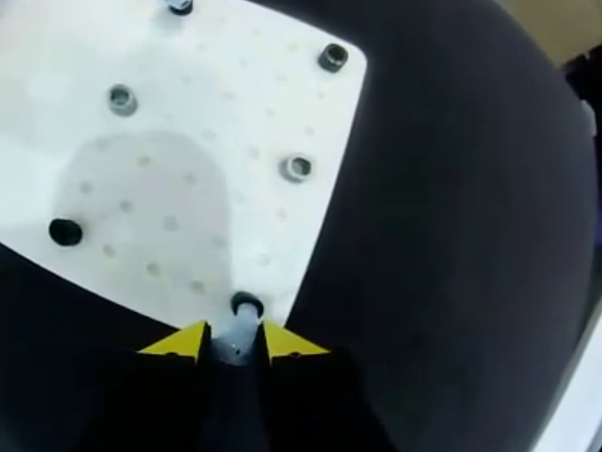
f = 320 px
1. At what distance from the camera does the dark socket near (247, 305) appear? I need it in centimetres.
11.8
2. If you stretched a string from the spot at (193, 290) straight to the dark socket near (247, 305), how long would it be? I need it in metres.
0.023
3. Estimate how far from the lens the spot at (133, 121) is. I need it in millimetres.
115
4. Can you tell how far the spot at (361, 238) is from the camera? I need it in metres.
0.149
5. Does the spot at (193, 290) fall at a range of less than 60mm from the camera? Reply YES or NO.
NO
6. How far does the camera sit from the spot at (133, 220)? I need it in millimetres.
115
